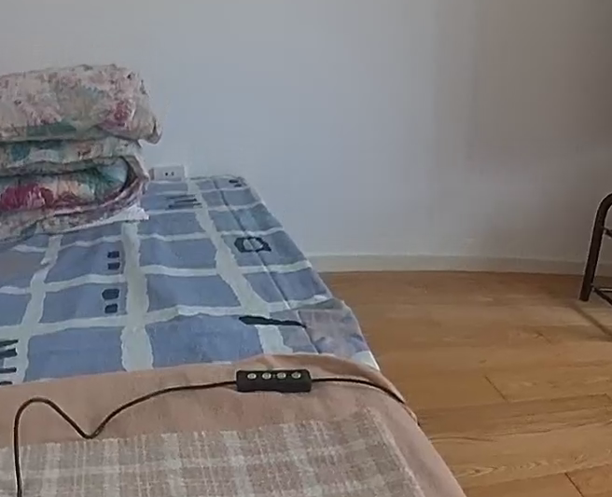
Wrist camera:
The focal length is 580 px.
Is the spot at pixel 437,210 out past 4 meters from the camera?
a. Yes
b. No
b
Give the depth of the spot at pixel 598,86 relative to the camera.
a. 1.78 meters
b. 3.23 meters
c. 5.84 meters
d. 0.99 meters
a
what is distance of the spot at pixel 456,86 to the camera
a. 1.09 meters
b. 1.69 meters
b
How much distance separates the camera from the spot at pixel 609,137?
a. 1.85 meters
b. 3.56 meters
a
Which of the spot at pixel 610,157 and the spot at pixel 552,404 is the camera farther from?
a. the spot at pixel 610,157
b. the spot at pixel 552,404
a
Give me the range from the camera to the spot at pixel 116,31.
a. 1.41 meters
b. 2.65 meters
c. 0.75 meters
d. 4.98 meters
a
